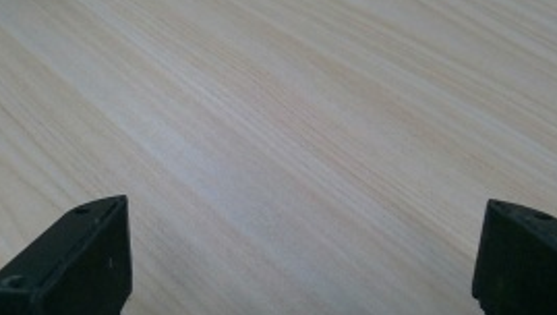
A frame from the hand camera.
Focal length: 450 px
The range from the camera to point x=406, y=44 is 20 cm.
Point x=162, y=46 has a depth from the camera of 18 cm.
The real-world distance between point x=319, y=81 and point x=162, y=46 is approximately 6 cm.
From the viewpoint of this photo, point x=319, y=81 is 18 cm away.
Along the camera's viewing axis, point x=299, y=264 is 13 cm out.
From the look of it, point x=83, y=185 is 14 cm from the camera.
Between point x=166, y=305 and point x=319, y=42, the one lying at greater depth is point x=319, y=42.
A string stretched from point x=83, y=185 to point x=319, y=42 would measure 11 cm.
